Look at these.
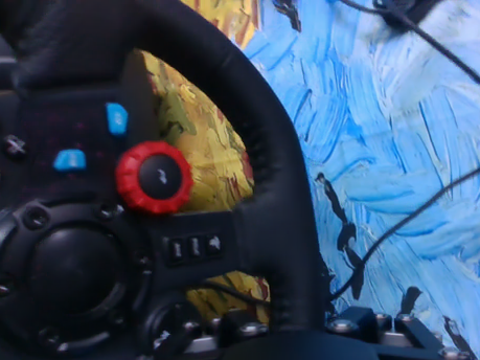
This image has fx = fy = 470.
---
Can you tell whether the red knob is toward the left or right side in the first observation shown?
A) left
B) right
A
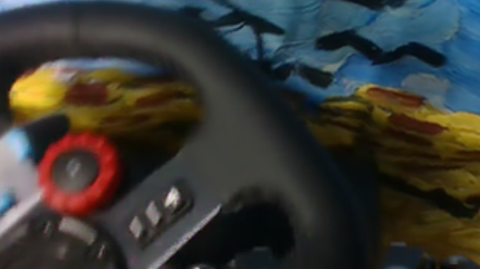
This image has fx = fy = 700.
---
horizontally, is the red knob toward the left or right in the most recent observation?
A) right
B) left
B
